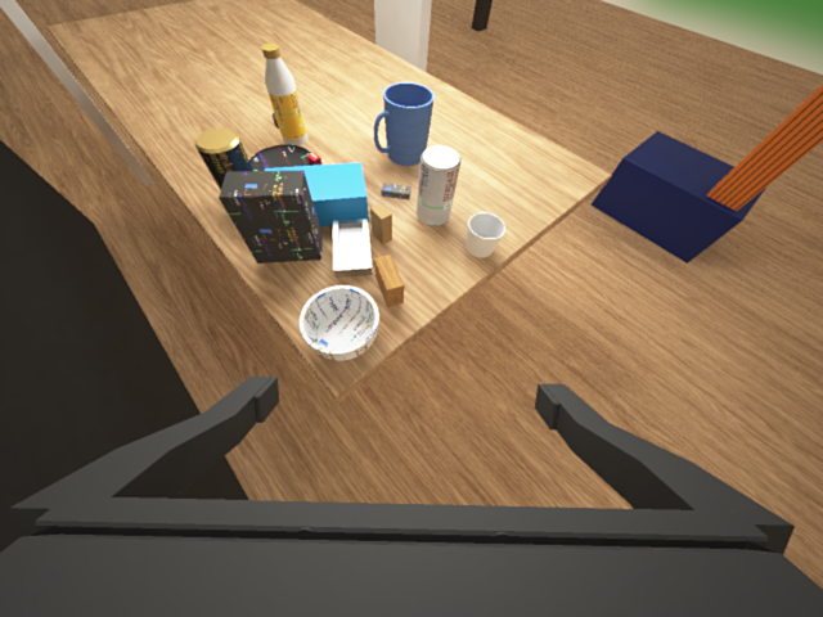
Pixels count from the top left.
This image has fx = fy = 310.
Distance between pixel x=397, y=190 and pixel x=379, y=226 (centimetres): 13.2 cm
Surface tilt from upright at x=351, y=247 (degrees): 90°
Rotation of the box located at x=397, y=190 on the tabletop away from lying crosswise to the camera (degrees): 8°
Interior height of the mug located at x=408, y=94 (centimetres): 11.9 cm
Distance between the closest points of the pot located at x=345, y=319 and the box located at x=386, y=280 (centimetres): 2.4 cm
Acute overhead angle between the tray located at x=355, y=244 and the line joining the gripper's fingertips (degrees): 81°
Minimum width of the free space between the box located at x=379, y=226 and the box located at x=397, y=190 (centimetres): 9.0 cm
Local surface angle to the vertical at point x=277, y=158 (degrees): 89°
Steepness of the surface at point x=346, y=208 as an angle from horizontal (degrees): 90°
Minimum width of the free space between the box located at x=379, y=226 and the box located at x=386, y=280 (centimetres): 6.5 cm
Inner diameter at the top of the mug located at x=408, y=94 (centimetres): 9.1 cm
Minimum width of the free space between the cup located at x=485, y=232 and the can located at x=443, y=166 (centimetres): 4.9 cm
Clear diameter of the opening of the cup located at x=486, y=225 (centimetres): 6.0 cm
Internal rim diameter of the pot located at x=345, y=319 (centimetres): 9.7 cm
